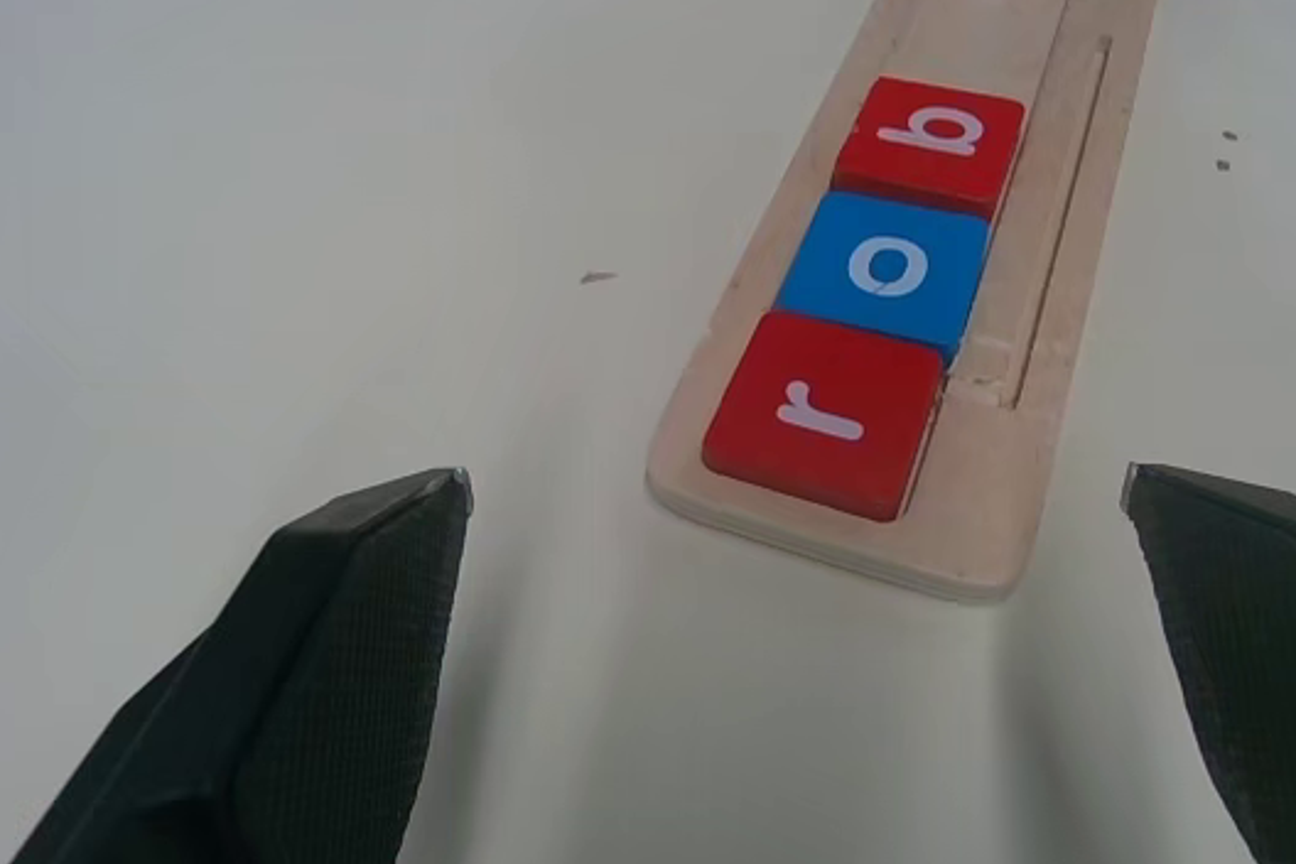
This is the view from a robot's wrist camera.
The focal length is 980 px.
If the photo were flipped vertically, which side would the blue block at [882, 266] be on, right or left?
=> right
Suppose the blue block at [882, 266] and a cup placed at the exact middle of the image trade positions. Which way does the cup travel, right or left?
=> right
